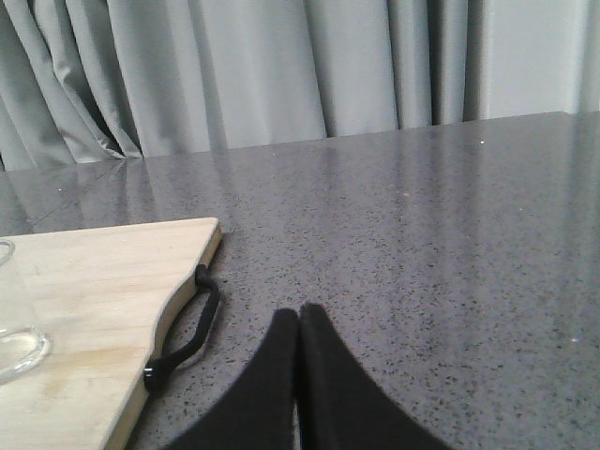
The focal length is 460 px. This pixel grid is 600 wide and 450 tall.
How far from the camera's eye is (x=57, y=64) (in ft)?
2.15

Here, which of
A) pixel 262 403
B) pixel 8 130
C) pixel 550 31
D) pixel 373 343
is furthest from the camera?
pixel 8 130

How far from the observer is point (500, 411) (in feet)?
0.66

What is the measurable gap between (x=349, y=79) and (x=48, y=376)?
579mm

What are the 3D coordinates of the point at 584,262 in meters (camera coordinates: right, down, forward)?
(0.185, 0.031, 0.304)

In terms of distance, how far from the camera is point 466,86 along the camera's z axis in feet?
2.32

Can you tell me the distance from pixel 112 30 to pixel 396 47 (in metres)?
0.41

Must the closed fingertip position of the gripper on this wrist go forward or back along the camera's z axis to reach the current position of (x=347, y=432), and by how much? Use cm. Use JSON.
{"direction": "back", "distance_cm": 5.2}

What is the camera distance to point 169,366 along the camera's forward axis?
0.787 ft

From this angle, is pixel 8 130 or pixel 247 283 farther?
pixel 8 130

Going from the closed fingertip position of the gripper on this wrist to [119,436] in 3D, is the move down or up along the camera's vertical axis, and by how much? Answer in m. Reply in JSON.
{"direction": "down", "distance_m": 0.063}

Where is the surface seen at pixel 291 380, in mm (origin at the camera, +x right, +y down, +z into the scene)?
(-2, 29, 81)

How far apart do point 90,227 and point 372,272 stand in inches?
11.92

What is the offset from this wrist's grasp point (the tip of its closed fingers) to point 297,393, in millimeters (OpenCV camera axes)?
(-2, 4, -23)

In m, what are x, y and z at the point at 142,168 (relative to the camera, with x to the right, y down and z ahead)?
(-0.233, -0.068, 0.667)

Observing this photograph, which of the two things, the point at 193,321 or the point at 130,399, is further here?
the point at 193,321

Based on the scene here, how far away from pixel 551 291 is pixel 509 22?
1.674 ft

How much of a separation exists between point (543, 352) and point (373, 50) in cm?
53.4

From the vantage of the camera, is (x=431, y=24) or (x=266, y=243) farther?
(x=431, y=24)

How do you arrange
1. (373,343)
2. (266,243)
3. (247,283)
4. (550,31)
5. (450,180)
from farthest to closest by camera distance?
(550,31), (450,180), (266,243), (247,283), (373,343)

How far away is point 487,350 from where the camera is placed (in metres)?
0.24

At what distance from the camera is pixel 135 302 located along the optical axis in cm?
29.0

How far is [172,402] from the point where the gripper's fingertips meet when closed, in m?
0.14

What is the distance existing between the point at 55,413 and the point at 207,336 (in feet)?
0.29

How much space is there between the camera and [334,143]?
67.8 cm

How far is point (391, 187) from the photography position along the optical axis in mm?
480

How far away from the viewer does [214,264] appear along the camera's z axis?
36.3cm
